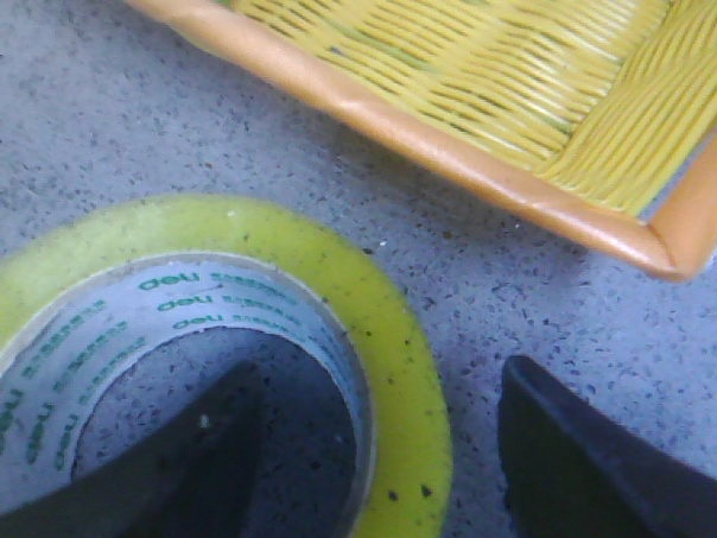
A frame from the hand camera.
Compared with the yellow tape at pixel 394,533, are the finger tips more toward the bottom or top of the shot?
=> top
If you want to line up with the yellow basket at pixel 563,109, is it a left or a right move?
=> right
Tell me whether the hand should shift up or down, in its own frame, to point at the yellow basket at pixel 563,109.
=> up
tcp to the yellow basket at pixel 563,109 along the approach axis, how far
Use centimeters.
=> about 11.2 centimeters
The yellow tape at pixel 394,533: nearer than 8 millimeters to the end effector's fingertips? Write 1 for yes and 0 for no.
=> 0
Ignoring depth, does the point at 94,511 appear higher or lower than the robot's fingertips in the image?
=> lower
